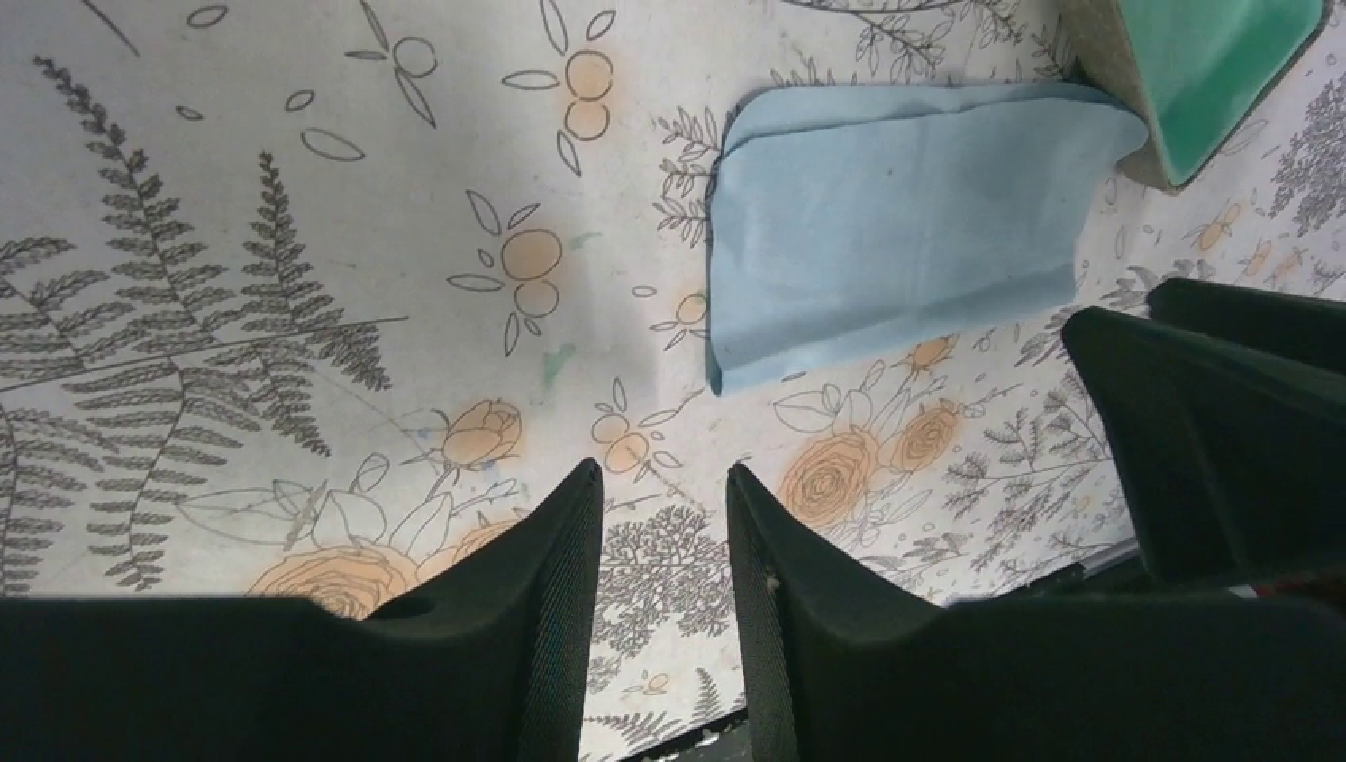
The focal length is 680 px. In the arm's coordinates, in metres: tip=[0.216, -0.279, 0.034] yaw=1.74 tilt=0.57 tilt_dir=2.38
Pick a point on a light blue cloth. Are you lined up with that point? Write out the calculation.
Light blue cloth: at (903, 194)
Going straight down, the gripper lands at: (614, 409)
Error right in the picture: about 0.081 m
Error up in the picture: about 0.045 m
Picture right, in the arm's axes = (cos(yaw), sin(yaw)) = (cos(1.74), sin(1.74)) = (-0.168, 0.986)
Picture up, in the arm's axes = (-sin(yaw), cos(yaw)) = (-0.986, -0.168)
Move = error right * picture right + error up * picture up = 0.081 * (-0.168, 0.986) + 0.045 * (-0.986, -0.168) = (-0.058, 0.072) m
New position = tip + move = (0.216, -0.279) + (-0.058, 0.072) = (0.158, -0.207) m
Length of the move = sqrt((-0.058)^2 + 0.072^2) = 0.092 m
Lined up (within 0.02 m)? 0.092 >= 0.02, so no
